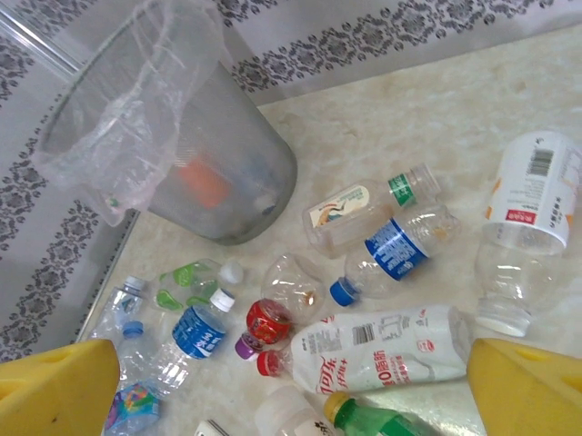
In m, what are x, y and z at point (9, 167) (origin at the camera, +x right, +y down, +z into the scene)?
(-0.560, -0.108, 0.704)

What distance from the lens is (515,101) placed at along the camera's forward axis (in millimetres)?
427

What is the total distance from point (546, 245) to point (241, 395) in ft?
1.23

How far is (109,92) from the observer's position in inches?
21.50

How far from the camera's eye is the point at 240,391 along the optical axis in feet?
1.49

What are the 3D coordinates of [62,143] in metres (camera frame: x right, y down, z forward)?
(-0.314, -0.108, 0.485)

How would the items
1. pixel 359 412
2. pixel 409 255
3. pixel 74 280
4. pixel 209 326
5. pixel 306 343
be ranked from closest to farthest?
1. pixel 359 412
2. pixel 409 255
3. pixel 306 343
4. pixel 209 326
5. pixel 74 280

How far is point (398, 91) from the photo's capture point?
0.54 meters

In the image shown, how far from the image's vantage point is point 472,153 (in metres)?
0.43

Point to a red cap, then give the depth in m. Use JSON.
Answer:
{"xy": [268, 363], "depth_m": 0.419}

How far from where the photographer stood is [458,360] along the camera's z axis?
0.30m

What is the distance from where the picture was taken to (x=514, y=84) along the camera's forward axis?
0.44 meters

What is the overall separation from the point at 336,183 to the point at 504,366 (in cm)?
45.7

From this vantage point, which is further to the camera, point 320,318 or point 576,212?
point 320,318

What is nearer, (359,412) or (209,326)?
(359,412)

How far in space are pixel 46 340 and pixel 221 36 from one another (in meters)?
0.73

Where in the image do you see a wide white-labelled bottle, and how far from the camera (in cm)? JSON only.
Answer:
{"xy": [533, 218], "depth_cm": 29.7}

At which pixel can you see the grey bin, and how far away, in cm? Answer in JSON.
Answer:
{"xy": [245, 173], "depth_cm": 49.0}

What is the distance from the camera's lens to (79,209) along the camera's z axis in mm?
808

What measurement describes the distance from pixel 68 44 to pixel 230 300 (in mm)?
648
